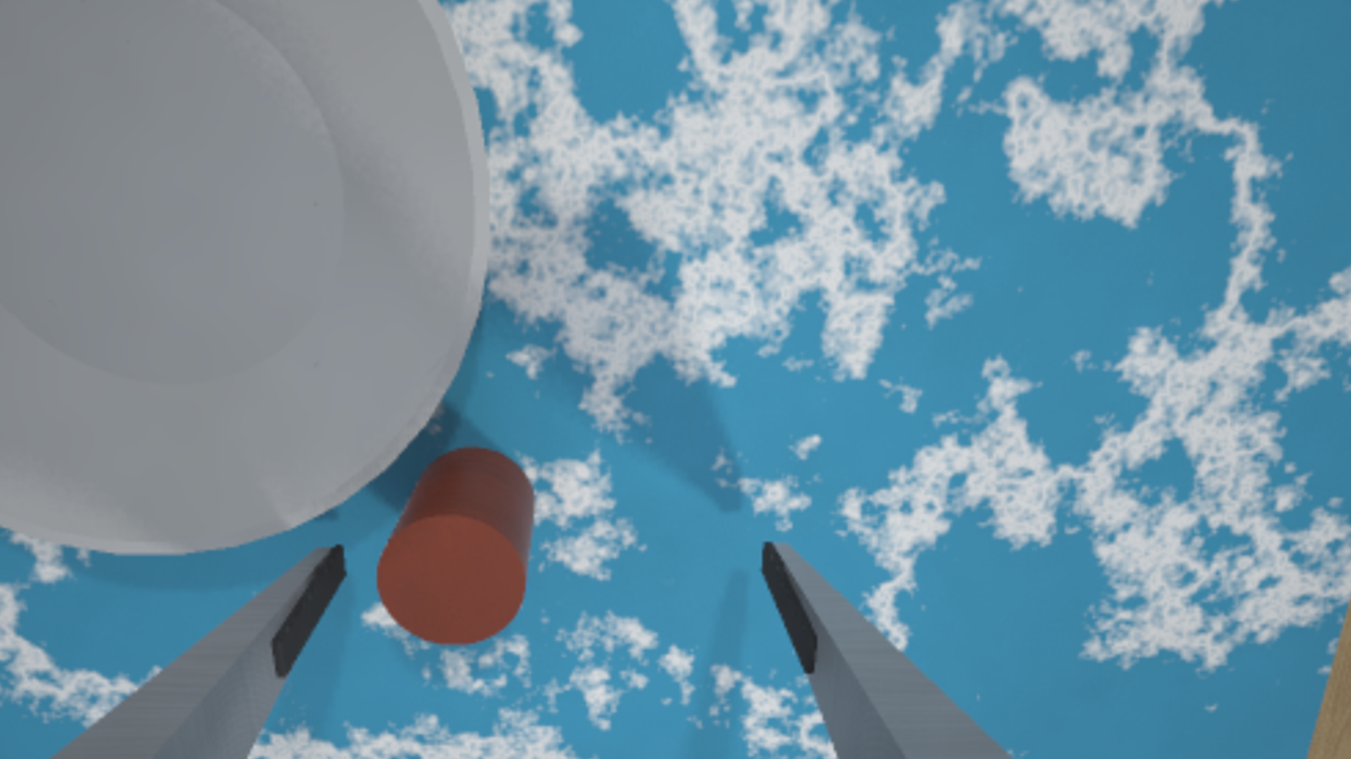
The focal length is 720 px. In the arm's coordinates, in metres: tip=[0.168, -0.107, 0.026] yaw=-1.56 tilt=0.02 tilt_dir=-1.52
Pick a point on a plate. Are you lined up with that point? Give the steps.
Plate: at (97, 196)
Spot straight below the gripper: (555, 523)
Gap right in the image ≈ -0.093 m
Gap up in the image ≈ 0.079 m
Image right, in the arm's axes = (cos(yaw), sin(yaw)) = (cos(-1.56), sin(-1.56)) = (0.011, -1.000)
Image up, in the arm's axes = (-sin(yaw), cos(yaw)) = (1.000, 0.011)
Move = gap right * image right + gap up * image up = -0.093 * (0.011, -1.000) + 0.079 * (1.000, 0.011) = (0.078, 0.094) m
Goal = tip + move = (0.168, -0.107) + (0.078, 0.094) = (0.246, -0.013) m
Distance to move = sqrt(0.078^2 + 0.094^2) = 0.122 m
Lined up (within 0.02 m)? 0.122 >= 0.02, so no
